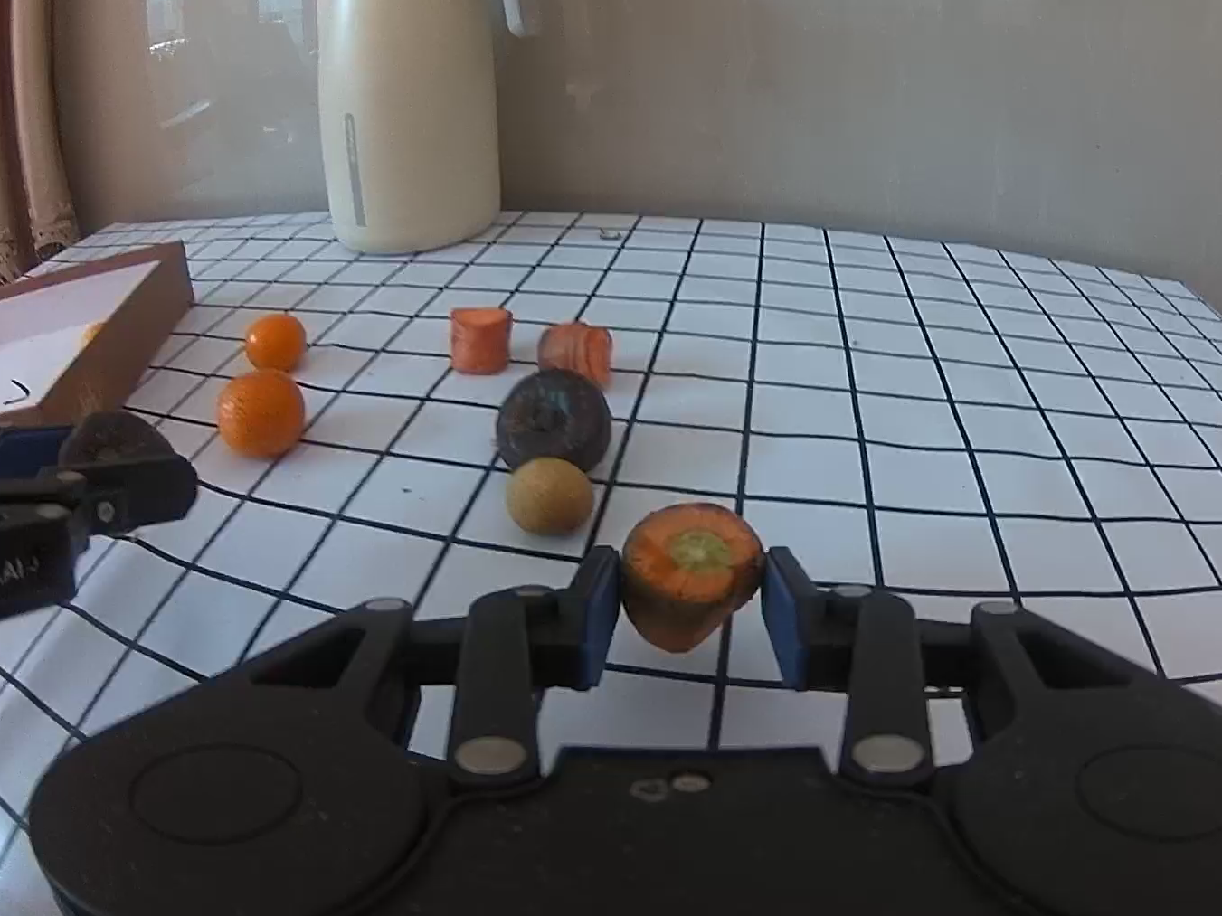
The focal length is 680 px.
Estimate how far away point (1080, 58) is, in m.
0.422
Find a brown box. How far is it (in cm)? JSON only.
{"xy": [118, 354], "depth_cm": 26.4}
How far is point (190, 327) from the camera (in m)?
0.346
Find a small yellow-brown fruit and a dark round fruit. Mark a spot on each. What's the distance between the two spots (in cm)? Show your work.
Small yellow-brown fruit: at (550, 497), depth ≈ 20.9 cm
Dark round fruit: at (554, 411), depth ≈ 23.7 cm
Difference across the image ≈ 2.7 cm
Depth difference = 23.7 - 20.9 = 2.8 cm
Total distance = √(difference across the image² + depth difference²) = √(2.7² + 2.8²) = 3.9 cm
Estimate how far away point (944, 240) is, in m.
0.519
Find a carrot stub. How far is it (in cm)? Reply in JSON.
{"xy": [479, 330], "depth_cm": 30.0}
